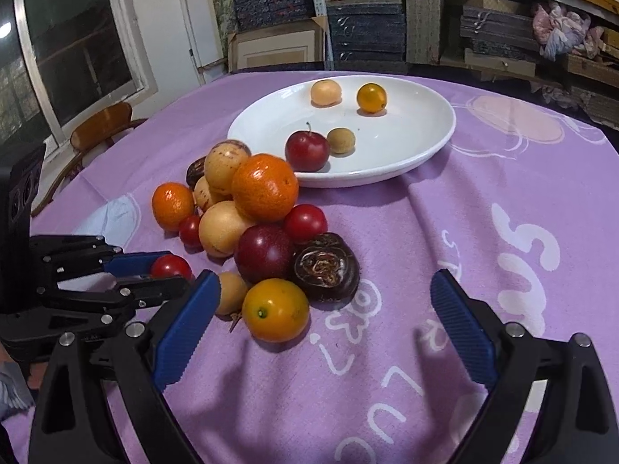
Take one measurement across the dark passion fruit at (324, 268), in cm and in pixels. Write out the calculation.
Actual span ≈ 4.5 cm
Endpoints: (305, 244), (350, 300)
Span in pixels = √((350 - 305)² + (300 - 244)²) = 72 px
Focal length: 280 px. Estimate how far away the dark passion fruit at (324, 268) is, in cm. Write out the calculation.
Depth = focal length · actual span / span in pixels = 280 · 4.5 / 72 = 17.5 cm
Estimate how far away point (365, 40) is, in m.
1.21
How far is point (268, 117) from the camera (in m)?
0.35
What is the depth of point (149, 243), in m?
0.23
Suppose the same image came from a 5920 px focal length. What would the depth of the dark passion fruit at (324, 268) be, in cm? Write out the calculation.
Depth = focal length · actual span / span in pixels = 5920 · 4.5 / 72 = 370.0 cm
